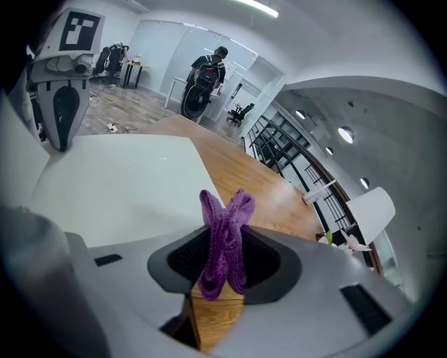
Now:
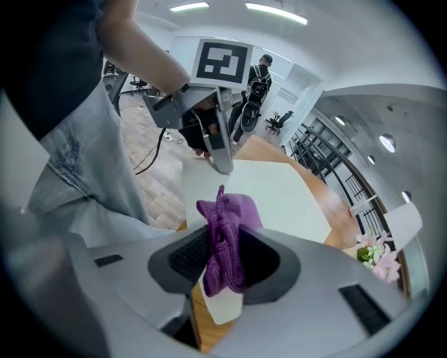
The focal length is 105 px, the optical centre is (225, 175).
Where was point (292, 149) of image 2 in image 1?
[251, 140]
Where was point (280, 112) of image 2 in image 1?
[242, 105]
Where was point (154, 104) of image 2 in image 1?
moved
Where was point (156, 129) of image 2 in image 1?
[102, 121]
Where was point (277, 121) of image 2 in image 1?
[238, 113]
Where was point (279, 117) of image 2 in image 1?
[240, 109]
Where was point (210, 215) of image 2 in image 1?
on the gripper
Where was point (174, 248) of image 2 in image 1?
on the gripper
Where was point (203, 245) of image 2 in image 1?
on the gripper
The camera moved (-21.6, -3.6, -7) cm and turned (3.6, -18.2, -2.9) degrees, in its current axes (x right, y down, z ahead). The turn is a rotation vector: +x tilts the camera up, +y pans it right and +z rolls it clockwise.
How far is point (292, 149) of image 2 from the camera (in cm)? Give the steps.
Match in image 1: (251, 140)
Lens distortion: too large to triangulate
Depth by eye ≈ 281.4 cm
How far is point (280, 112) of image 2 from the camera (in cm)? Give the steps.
Match in image 1: (242, 105)
Lens distortion: too large to triangulate
Depth by eye ≈ 371.1 cm
